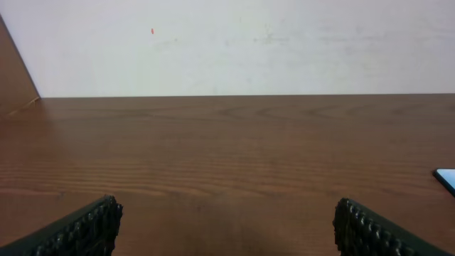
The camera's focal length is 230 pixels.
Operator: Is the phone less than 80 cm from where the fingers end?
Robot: Yes.
